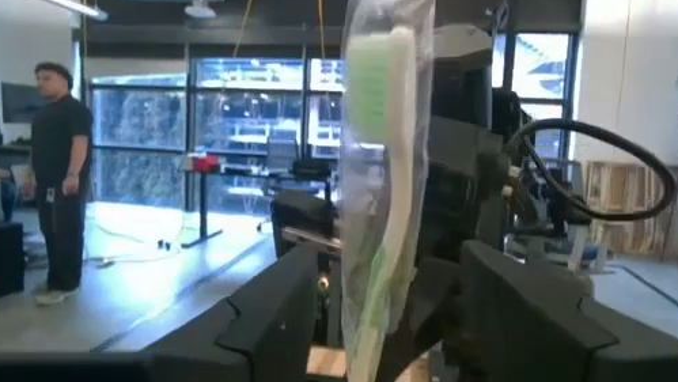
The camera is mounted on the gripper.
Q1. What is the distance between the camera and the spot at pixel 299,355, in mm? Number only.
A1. 84

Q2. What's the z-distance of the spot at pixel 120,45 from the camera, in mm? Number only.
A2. 5088

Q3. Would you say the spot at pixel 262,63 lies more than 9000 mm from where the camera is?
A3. no

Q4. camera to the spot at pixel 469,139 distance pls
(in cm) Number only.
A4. 22.4

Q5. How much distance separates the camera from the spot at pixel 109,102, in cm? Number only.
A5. 516.9

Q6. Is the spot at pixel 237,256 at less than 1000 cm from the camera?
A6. yes

